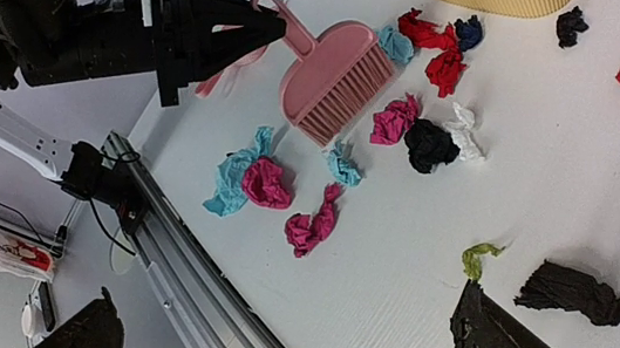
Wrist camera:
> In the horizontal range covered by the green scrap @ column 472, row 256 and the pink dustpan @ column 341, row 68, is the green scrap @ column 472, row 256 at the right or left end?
right
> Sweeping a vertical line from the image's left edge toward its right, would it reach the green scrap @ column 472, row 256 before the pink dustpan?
no
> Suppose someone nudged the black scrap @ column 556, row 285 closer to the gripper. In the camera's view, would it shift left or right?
left
